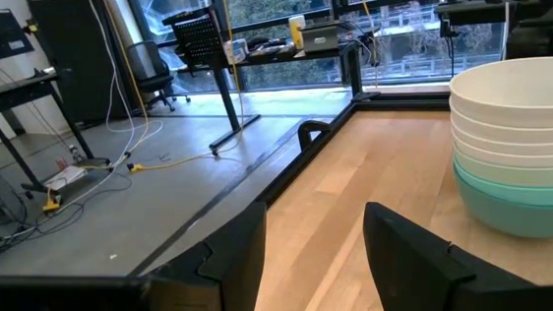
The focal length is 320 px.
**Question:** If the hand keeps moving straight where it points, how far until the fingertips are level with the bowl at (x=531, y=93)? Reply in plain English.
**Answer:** In the pointing direction, the distance still to close between the jaws and the bowl at (x=531, y=93) is 271 millimeters.

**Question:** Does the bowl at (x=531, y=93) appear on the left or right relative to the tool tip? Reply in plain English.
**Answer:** To center on the bowl at (x=531, y=93), the arm must translate right.

